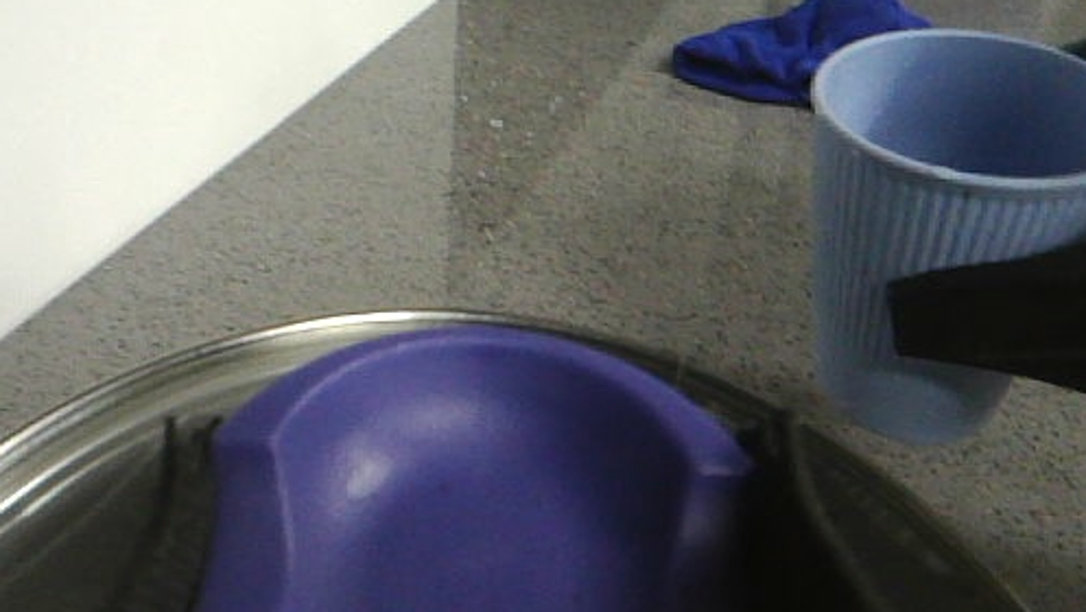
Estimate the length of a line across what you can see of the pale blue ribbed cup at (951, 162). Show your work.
Actual size: about 11.8 cm
Endpoints: (821, 382), (1025, 40)
Size in pixels = sqrt((1025 - 821)^2 + (382 - 40)^2) = 398 px
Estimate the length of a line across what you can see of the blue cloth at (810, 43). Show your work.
Actual size: about 12.8 cm
Endpoints: (707, 89), (903, 4)
Size in pixels = sqrt((903 - 707)^2 + (89 - 4)^2) = 214 px
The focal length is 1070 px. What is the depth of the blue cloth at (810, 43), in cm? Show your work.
Distance from the camera = focal length * actual size / size in pixels = 1070 * 12.8 / 214 = 64.0 cm
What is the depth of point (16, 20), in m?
0.380
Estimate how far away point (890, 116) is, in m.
0.326
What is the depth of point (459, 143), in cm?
56.6
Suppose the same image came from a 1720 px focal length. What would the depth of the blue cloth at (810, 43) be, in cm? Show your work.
Distance from the camera = focal length * actual size / size in pixels = 1720 * 12.8 / 214 = 102.9 cm
